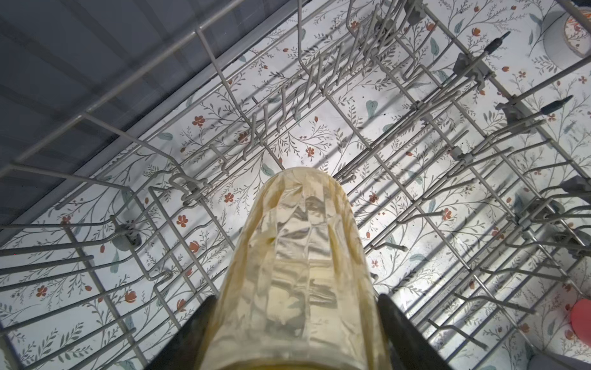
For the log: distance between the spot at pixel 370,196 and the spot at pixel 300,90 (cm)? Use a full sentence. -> The straight-line distance between the spot at pixel 370,196 and the spot at pixel 300,90 is 19.0 cm.
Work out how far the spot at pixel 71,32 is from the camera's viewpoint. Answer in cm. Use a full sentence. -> The range from the camera to the spot at pixel 71,32 is 23.2 cm.
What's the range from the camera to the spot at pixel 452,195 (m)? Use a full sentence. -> The estimated depth of the spot at pixel 452,195 from the camera is 0.317 m.
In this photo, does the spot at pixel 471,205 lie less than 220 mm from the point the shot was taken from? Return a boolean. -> false
